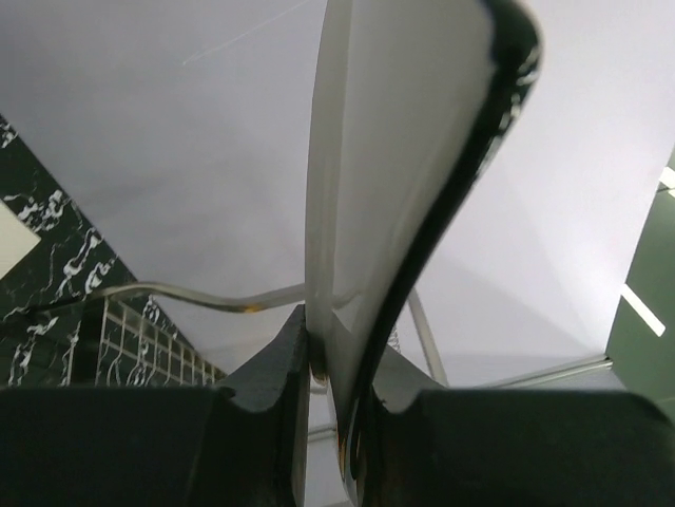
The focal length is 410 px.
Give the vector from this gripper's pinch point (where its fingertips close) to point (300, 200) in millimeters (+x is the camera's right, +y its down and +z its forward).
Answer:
(-58, -107, 481)

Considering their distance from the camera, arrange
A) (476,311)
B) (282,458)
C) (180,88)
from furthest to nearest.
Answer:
1. (476,311)
2. (180,88)
3. (282,458)

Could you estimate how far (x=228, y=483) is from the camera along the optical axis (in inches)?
1.92

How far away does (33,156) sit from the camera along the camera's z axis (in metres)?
0.529

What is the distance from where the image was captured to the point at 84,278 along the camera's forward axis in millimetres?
565

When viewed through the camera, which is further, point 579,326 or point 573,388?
point 573,388

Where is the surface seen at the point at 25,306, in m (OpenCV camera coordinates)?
(-0.350, 0.055, 0.454)

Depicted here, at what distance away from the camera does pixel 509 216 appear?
28.15 inches

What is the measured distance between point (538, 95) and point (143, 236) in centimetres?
61.7

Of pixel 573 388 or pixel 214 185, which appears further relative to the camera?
pixel 573 388

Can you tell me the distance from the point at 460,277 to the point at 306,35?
525 mm

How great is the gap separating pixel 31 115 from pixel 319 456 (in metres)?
0.976

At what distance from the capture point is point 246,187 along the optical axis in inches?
23.72

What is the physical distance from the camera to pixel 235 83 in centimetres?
50.3

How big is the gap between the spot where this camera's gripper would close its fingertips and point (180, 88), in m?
0.458

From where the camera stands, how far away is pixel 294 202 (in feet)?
2.073

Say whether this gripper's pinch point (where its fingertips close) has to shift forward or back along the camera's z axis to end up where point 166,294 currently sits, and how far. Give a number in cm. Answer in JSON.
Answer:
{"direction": "forward", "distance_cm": 29.0}

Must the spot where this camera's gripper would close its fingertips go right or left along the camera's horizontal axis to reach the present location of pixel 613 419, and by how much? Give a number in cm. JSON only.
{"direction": "right", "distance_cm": 2.4}

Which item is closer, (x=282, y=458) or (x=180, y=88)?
(x=282, y=458)

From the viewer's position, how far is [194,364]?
2.551 ft

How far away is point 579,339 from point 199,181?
971 millimetres

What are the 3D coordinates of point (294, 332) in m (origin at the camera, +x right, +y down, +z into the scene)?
(-0.012, 0.020, 0.109)

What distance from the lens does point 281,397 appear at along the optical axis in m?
0.068

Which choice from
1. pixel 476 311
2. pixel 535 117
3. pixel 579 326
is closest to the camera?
pixel 535 117

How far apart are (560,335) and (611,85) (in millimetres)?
637

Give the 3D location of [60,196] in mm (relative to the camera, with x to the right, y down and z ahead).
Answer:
(-382, -83, 558)

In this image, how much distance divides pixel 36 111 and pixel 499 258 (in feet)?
2.486
